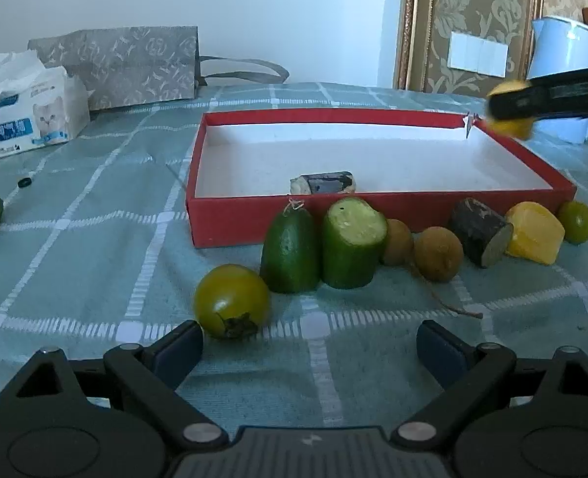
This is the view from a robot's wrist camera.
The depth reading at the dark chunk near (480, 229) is 20.2cm.
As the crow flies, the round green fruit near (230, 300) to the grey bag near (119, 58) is 49.8cm.
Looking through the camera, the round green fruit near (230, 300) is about 15.1cm away.
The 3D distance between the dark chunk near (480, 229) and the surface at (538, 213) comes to 5.7cm.
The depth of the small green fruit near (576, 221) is 22.8cm.
